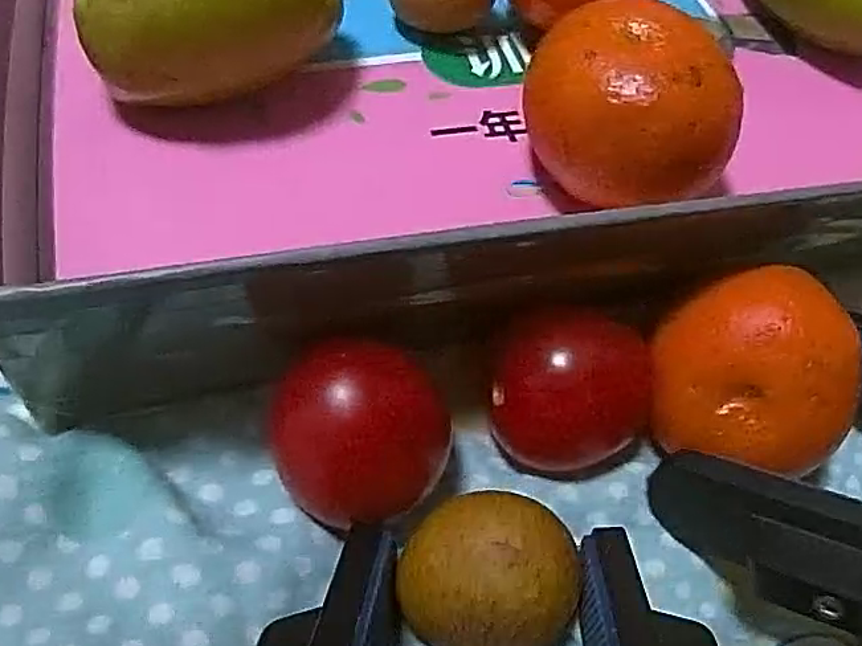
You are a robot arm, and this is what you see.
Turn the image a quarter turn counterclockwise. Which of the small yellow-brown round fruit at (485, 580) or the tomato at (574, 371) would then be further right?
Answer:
the small yellow-brown round fruit
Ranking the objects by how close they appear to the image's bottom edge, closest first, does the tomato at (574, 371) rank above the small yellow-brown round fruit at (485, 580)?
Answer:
no
